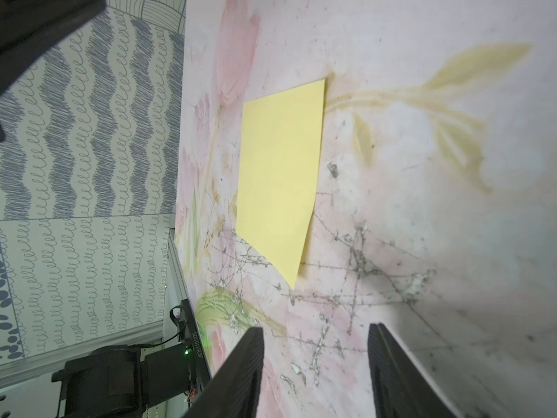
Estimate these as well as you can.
<question>From where the fingers are now, what move reaches the paper located at <279, 180>? Give all three directions.
A. 2.7 cm left / 2.4 cm up / 10.1 cm forward B. 2.7 cm left / 2.4 cm down / 10.1 cm forward C. 2.7 cm right / 2.4 cm down / 10.1 cm forward D. 2.7 cm right / 2.4 cm up / 10.1 cm forward</question>
<answer>A</answer>
